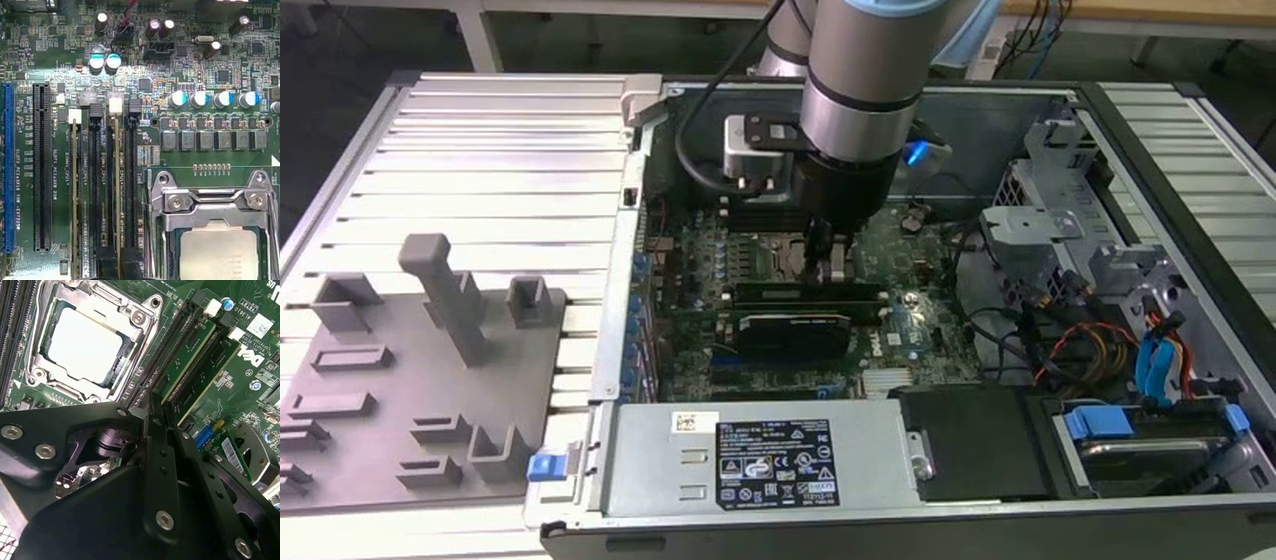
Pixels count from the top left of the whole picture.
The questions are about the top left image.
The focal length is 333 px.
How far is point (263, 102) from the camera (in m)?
0.192
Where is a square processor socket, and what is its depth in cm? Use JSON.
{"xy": [217, 238], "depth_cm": 18.1}
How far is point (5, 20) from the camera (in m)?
0.183
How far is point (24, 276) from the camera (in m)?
0.182
